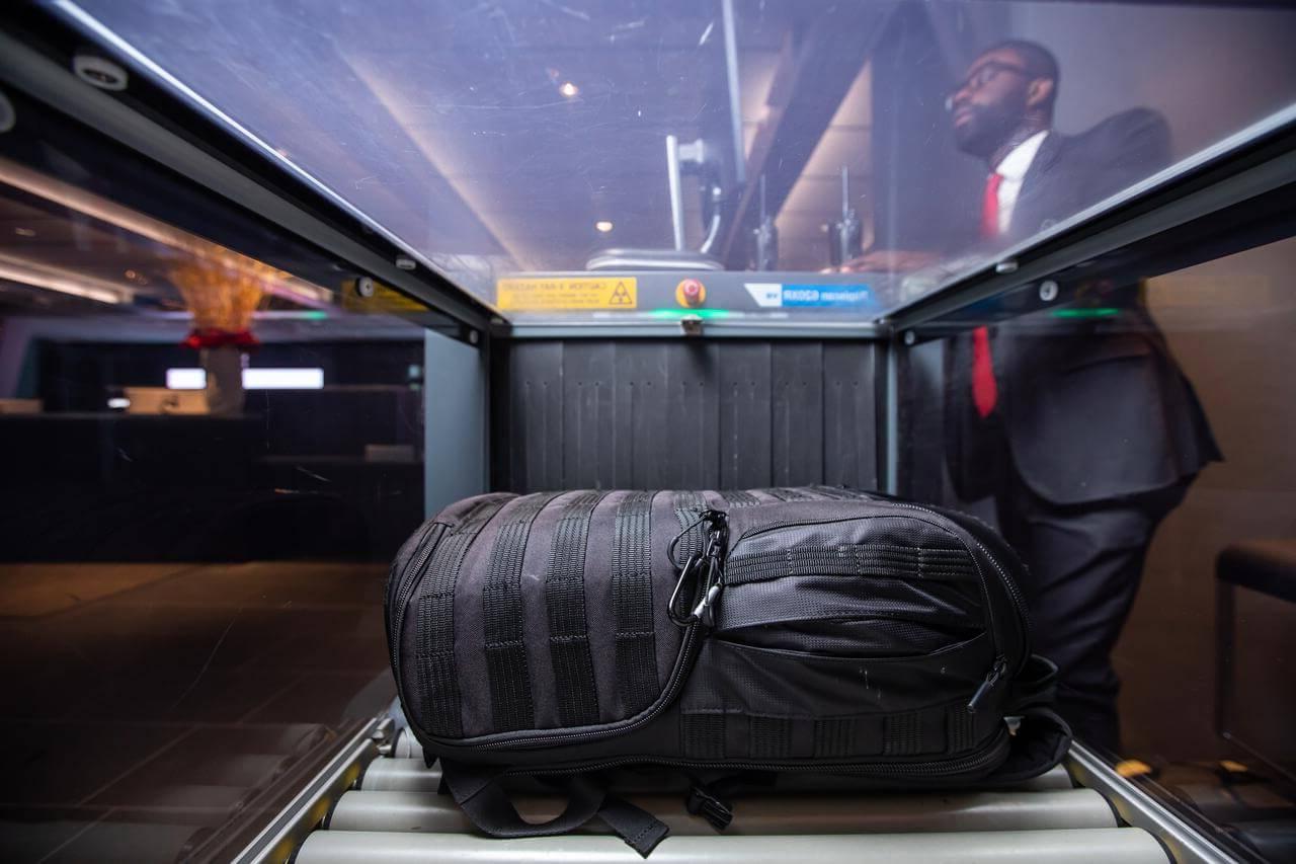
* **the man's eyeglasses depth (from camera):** 0.9 metres.
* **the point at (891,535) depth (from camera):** 1.1 metres.
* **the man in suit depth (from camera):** 1.4 metres.
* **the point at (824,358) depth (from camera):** 1.9 metres.
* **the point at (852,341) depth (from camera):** 1.9 metres.
